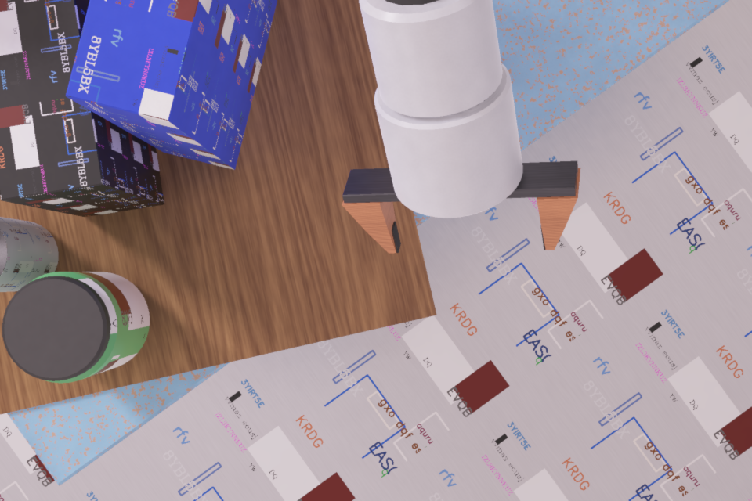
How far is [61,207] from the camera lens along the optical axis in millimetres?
811

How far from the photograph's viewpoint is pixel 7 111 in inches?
27.96

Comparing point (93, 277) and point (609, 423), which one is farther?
point (609, 423)

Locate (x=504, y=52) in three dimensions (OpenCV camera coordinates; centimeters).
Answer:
(9.8, -15.2, 91.8)

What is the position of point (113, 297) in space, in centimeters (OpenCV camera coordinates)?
(-17.7, 3.2, 80.9)

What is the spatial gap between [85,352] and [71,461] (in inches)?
6.84

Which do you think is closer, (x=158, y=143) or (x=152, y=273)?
(x=158, y=143)

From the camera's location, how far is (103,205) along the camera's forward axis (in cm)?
84.1

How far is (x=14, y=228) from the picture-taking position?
0.82 m

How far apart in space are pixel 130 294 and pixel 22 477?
3.415ft

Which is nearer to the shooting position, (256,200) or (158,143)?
(158,143)

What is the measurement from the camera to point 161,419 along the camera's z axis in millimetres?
1796

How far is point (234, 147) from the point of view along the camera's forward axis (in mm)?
882

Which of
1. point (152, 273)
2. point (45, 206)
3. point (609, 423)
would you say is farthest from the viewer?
point (609, 423)

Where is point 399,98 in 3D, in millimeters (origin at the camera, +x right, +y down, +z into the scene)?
(11, -74, 583)

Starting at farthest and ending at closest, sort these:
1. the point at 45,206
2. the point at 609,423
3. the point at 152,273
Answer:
1. the point at 609,423
2. the point at 152,273
3. the point at 45,206

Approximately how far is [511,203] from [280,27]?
0.93 meters

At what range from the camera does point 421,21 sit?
1.797 feet

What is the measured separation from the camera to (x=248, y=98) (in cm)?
89.1

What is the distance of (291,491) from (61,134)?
116.7 centimetres

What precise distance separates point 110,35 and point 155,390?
36.2 centimetres

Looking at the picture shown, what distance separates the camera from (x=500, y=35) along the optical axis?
918 mm

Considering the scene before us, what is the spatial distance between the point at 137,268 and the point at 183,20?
1.068 feet
